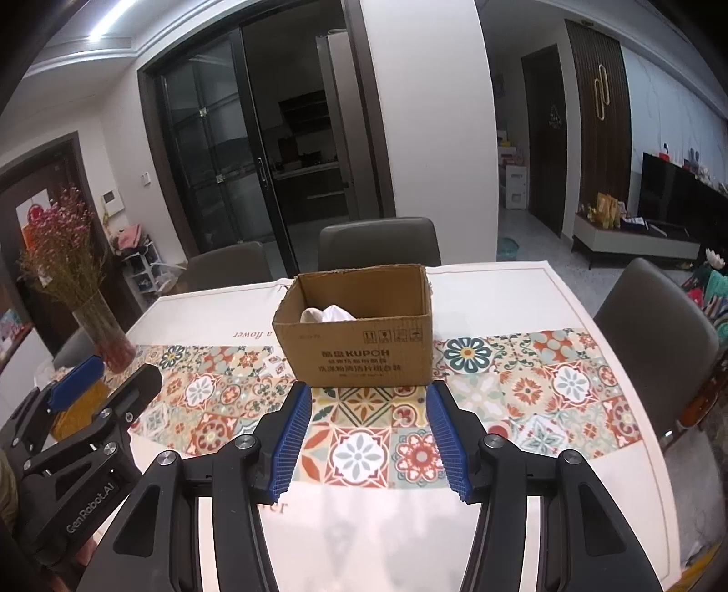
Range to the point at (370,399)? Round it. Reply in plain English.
The estimated depth of the point at (370,399) from the camera is 18 inches.

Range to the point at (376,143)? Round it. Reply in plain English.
The estimated depth of the point at (376,143) from the camera is 49 inches.

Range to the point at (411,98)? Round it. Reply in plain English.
The estimated depth of the point at (411,98) from the camera is 43 inches.

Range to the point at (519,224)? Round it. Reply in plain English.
The estimated depth of the point at (519,224) from the camera is 108 inches.

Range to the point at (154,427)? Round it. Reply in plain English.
The estimated depth of the point at (154,427) from the camera is 17 inches.

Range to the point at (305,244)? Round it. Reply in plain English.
The estimated depth of the point at (305,244) from the camera is 119 inches.

